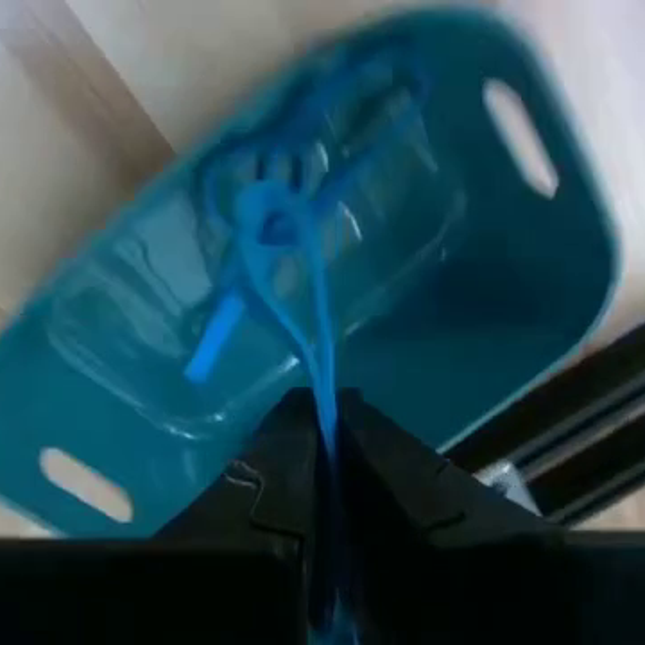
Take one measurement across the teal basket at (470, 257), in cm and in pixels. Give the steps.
Physical span ≈ 15.4 cm
Opposite edges: (27, 514), (562, 113)
Span in the image = sqrt((562 - 27)^2 + (514 - 113)^2) = 669 px
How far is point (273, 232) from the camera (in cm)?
17.6
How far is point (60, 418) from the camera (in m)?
0.17
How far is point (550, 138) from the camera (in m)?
0.13
